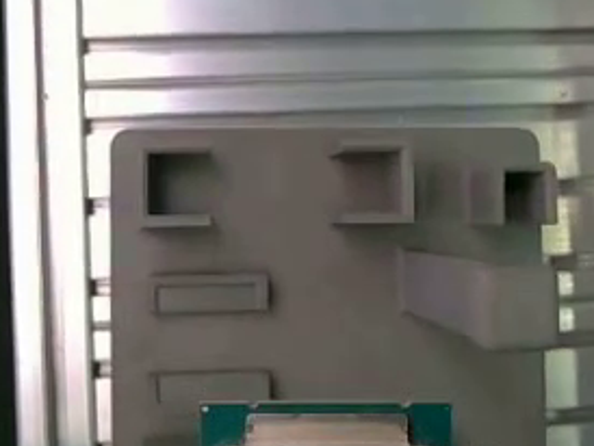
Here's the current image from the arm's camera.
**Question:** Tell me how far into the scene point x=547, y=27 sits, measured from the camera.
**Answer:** ~17.7 in

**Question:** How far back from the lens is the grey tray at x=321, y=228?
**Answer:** ~16.8 in

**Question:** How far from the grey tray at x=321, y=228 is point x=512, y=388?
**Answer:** ~5.0 in

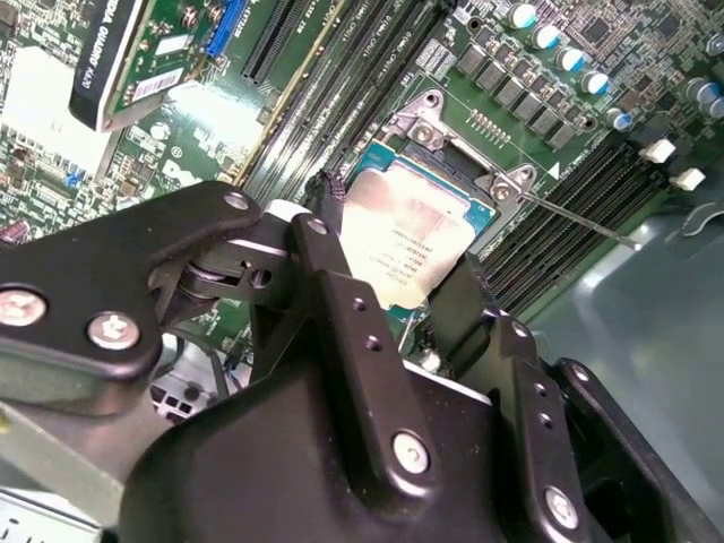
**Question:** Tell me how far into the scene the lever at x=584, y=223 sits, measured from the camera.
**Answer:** ~8.4 in

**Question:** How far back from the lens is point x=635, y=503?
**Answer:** ~3.5 in

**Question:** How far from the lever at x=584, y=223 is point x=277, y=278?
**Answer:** ~6.5 in

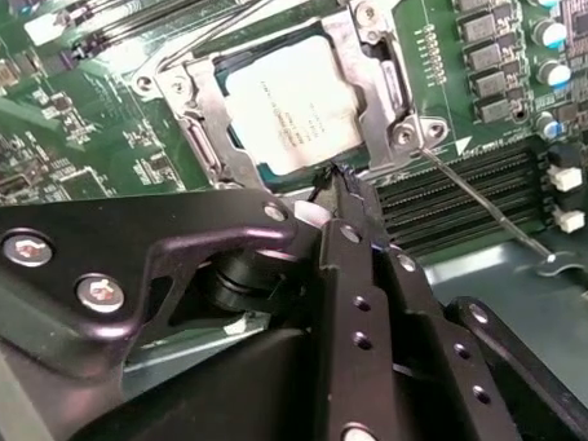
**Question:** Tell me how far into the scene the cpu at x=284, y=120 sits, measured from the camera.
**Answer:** ~7.4 in

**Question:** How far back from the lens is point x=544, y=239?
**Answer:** ~8.6 in

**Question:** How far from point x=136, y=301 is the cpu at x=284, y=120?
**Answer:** ~4.8 in

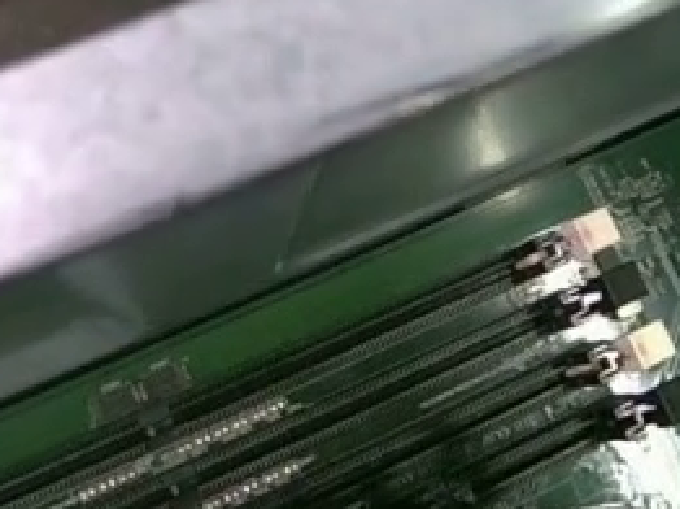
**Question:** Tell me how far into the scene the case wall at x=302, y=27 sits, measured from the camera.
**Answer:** ~1.4 in

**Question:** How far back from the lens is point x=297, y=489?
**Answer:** ~7.0 in

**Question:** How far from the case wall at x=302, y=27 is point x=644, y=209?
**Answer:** ~6.7 in

